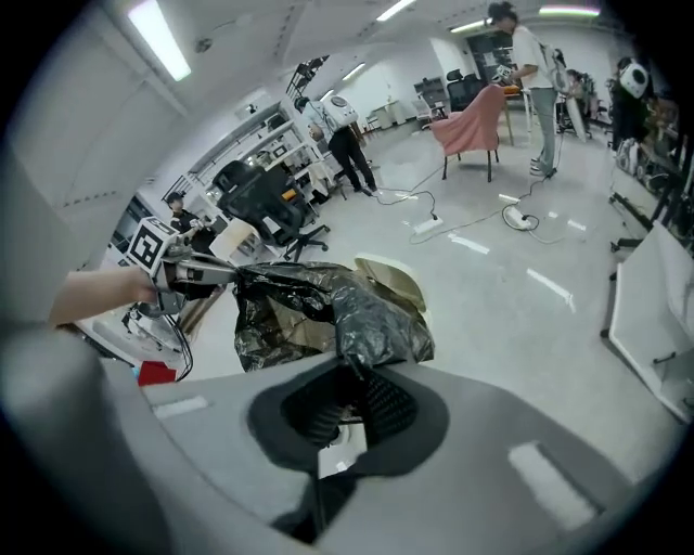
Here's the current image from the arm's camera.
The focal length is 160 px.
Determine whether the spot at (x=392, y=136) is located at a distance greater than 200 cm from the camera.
yes
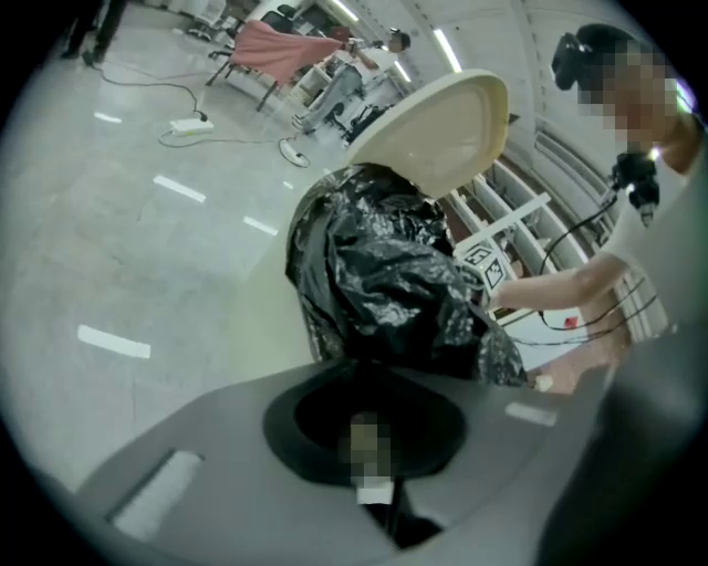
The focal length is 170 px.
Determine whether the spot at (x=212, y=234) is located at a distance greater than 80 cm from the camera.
no
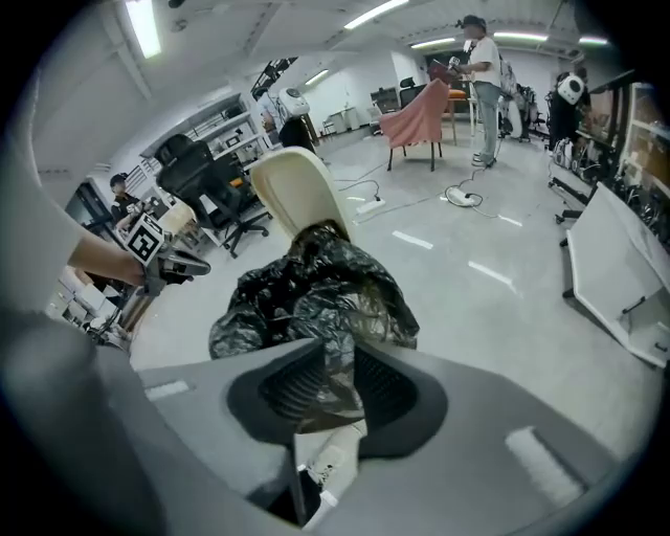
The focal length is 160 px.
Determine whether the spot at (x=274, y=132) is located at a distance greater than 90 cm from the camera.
yes
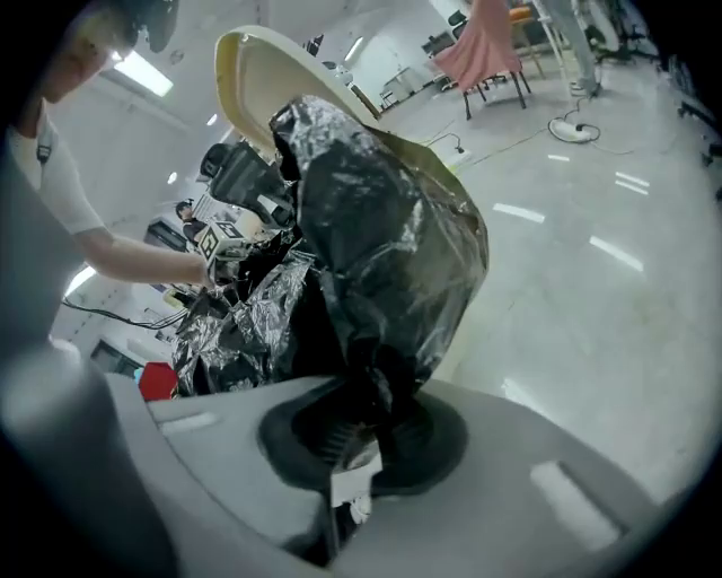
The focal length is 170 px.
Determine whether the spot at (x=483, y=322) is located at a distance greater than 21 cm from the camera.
yes
